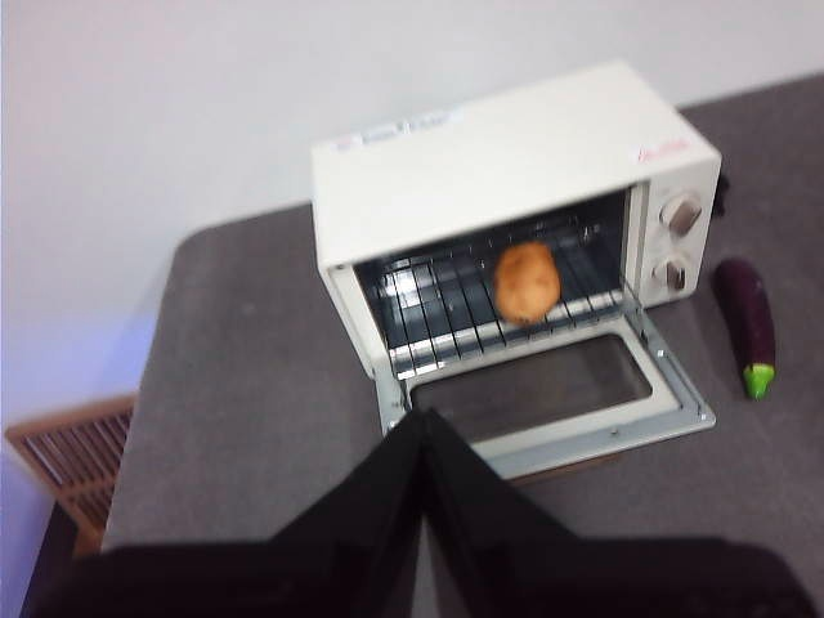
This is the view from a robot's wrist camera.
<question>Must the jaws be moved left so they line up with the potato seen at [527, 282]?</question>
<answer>No</answer>
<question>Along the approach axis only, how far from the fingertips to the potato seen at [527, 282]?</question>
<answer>It's 0.405 metres.</answer>
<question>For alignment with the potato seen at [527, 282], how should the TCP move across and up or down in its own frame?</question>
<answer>It's 0.096 metres to the right and 0.093 metres down in the gripper's frame.</answer>
